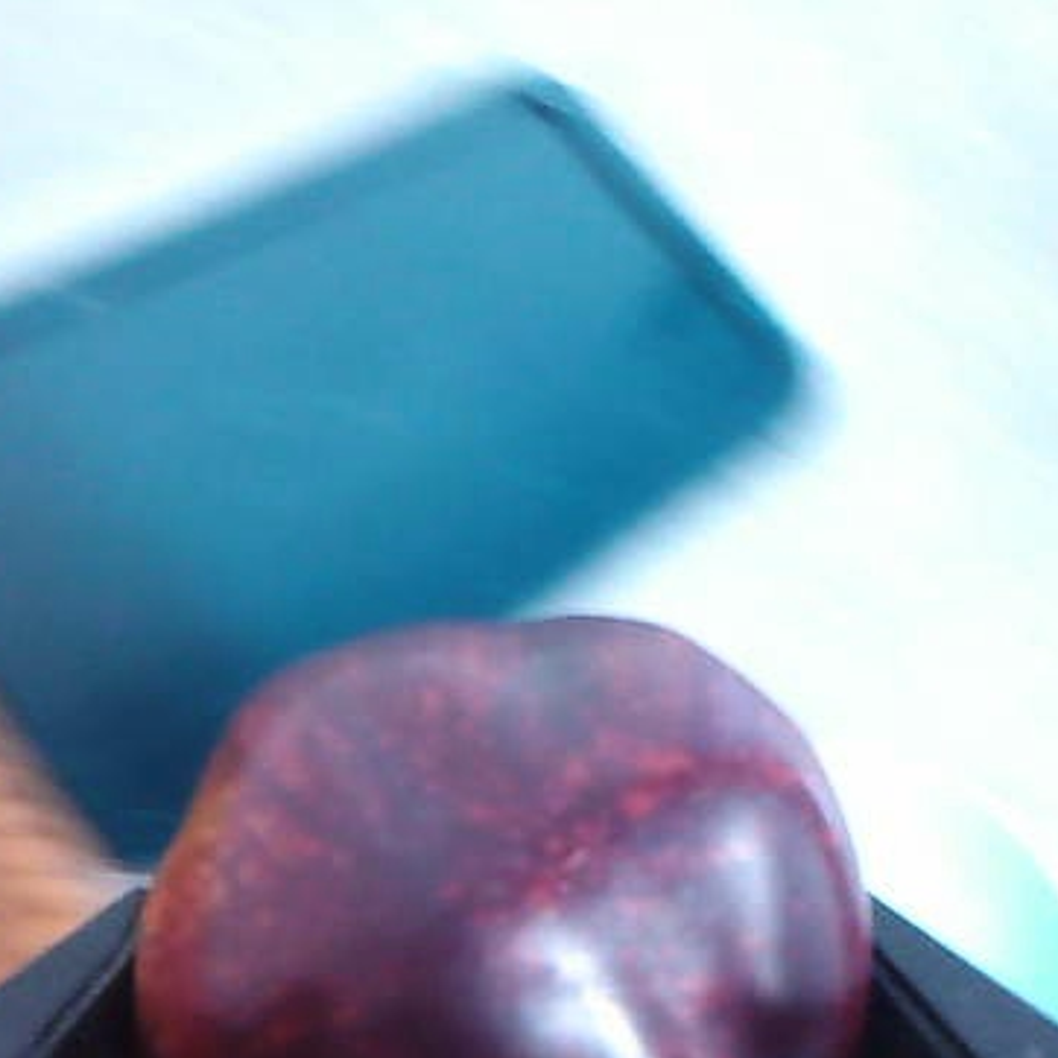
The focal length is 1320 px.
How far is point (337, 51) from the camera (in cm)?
44.2
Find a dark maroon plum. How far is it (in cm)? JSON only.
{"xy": [504, 963], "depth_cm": 8.3}
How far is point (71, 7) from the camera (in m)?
0.421
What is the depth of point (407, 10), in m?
0.459
